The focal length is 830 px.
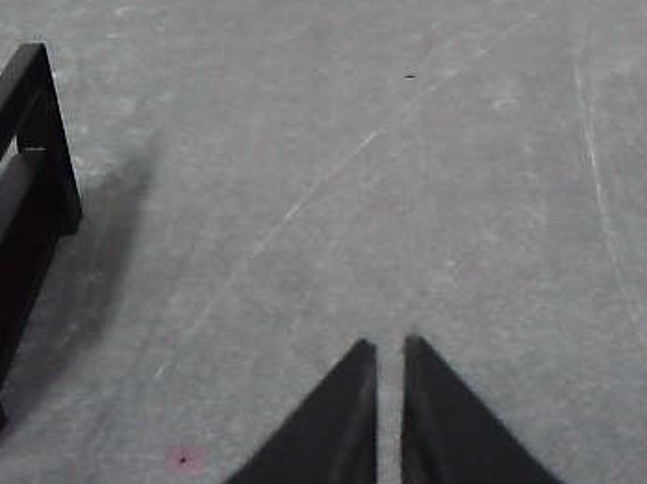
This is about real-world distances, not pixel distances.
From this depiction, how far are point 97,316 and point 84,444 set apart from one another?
5.5 cm

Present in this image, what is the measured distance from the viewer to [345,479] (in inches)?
3.54

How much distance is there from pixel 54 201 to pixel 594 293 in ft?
0.676

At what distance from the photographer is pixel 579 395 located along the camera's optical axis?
0.269 meters

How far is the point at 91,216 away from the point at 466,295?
6.17 inches

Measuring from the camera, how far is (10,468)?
257 mm

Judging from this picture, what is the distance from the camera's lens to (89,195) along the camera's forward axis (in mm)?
364

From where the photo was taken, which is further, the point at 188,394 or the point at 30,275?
the point at 30,275

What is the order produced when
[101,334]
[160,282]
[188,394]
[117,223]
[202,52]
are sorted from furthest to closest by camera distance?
[202,52], [117,223], [160,282], [101,334], [188,394]

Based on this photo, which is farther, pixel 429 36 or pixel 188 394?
pixel 429 36

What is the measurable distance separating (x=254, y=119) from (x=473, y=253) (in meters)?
0.141

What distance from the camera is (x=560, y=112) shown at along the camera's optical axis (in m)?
0.412

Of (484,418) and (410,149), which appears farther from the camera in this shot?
(410,149)

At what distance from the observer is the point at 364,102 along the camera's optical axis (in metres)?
0.422

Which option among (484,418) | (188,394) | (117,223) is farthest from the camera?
(117,223)

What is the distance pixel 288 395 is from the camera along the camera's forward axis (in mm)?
274

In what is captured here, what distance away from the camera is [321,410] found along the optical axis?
3.91 inches

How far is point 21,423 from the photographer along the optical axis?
0.270m

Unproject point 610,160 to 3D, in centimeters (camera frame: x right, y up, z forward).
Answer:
(13.2, 3.7, 37.6)

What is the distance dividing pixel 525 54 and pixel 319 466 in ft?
1.355

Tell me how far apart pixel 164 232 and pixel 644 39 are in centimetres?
30.9

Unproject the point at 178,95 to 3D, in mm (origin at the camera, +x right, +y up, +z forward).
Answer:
(-74, 75, 431)

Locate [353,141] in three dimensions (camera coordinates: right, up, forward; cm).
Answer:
(1.4, 4.7, 39.3)
